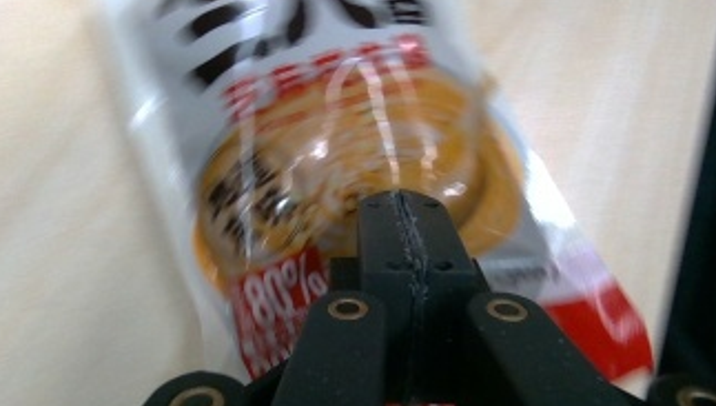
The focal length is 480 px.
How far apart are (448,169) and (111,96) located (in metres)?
0.084

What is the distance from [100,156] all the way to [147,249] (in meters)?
0.026

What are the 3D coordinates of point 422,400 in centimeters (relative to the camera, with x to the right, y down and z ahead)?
(1.0, 3.2, 7.7)

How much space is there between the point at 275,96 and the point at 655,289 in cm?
10.9

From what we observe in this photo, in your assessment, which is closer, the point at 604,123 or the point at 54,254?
the point at 54,254

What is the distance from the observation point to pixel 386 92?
0.107 metres

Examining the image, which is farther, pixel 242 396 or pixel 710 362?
pixel 710 362

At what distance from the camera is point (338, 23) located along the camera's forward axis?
0.108 meters

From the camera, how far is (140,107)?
0.350 feet

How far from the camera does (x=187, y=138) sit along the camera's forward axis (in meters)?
0.105

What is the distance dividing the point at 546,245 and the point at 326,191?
4.7 centimetres

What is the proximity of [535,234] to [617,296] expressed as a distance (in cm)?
2.5

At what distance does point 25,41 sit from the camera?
0.118 meters

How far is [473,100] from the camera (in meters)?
0.106

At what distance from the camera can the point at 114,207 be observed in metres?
0.112

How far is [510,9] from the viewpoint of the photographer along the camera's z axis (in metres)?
0.141

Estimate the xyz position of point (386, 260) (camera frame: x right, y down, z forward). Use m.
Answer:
(0.005, 0.009, 0.076)

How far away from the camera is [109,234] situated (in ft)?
0.361

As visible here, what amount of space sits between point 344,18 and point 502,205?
0.177ft

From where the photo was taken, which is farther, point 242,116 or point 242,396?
point 242,116

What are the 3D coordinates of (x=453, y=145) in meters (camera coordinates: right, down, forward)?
(0.019, -0.012, 0.097)

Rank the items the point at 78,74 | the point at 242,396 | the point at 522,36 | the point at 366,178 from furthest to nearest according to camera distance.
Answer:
the point at 522,36, the point at 78,74, the point at 366,178, the point at 242,396

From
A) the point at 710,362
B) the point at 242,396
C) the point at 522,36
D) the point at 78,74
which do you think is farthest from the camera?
the point at 710,362
